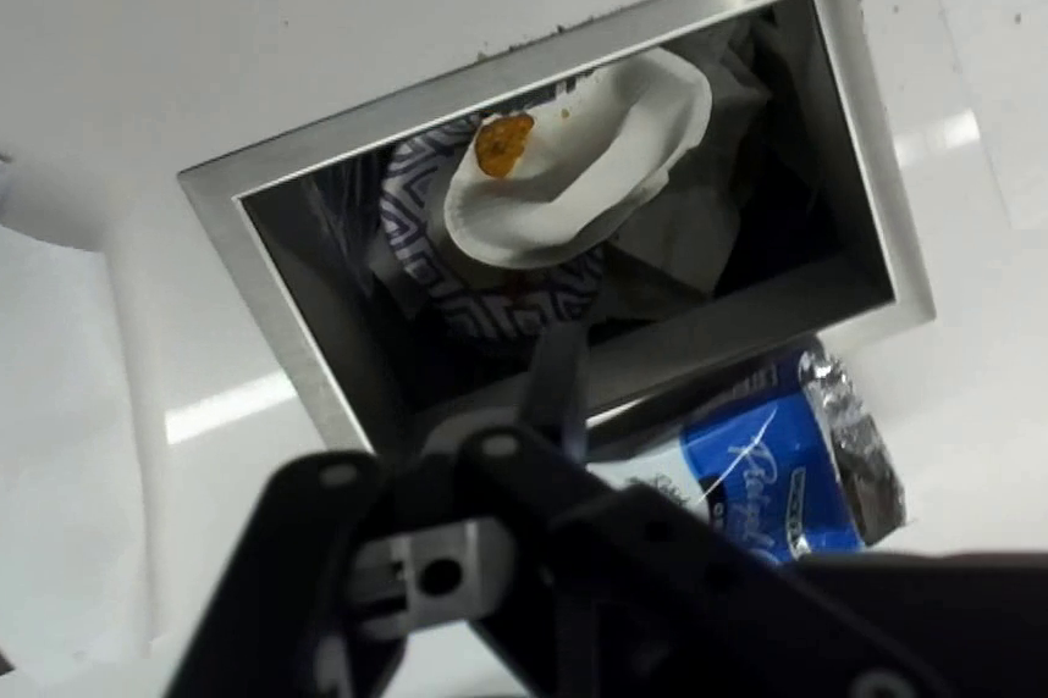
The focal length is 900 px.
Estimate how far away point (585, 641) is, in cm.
9.7
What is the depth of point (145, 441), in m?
0.399
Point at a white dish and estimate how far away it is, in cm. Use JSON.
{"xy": [614, 132], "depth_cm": 51.3}
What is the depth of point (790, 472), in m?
0.372
